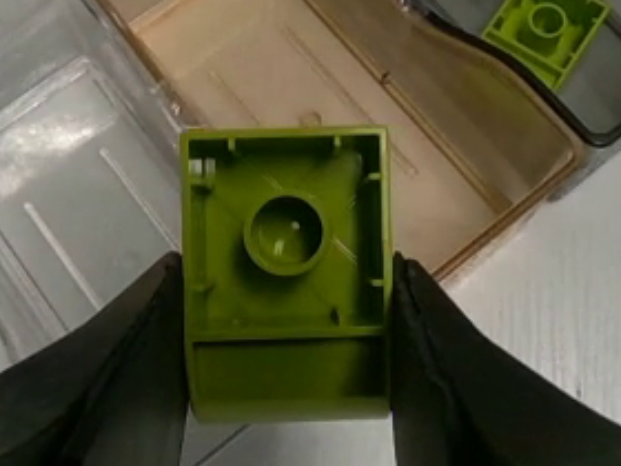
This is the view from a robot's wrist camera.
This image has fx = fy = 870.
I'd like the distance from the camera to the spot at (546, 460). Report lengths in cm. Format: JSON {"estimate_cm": 7.0}
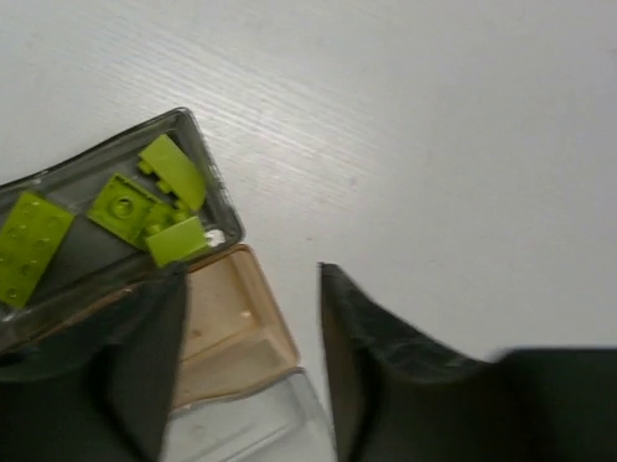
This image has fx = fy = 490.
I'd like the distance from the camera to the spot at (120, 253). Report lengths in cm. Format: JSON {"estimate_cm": 30.7}
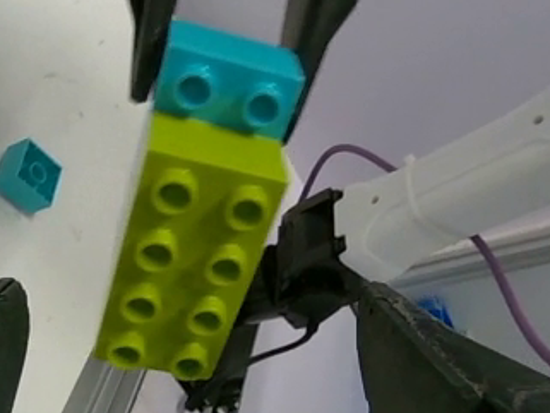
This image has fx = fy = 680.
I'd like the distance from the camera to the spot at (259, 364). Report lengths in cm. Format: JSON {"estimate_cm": 63.6}
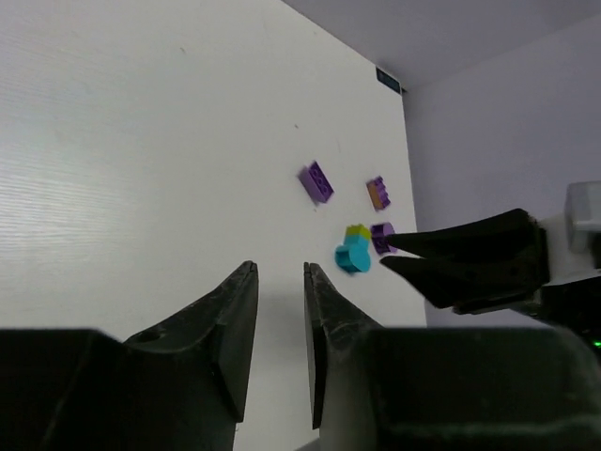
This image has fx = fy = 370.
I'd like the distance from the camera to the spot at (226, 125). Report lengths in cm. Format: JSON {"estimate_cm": 49.4}
